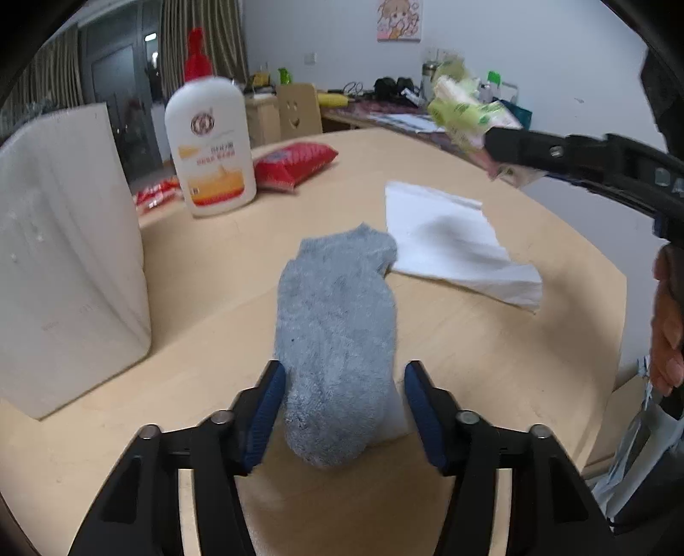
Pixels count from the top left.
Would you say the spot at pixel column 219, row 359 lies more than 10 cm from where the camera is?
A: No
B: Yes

B

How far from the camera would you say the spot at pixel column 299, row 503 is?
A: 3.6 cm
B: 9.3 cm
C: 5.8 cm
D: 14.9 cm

B

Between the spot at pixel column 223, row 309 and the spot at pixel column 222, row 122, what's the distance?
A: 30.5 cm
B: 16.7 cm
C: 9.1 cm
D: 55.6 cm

B

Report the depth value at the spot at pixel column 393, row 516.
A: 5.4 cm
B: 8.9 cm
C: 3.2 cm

B

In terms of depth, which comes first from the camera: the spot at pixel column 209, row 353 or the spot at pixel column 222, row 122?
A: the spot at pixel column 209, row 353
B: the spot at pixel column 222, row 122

A

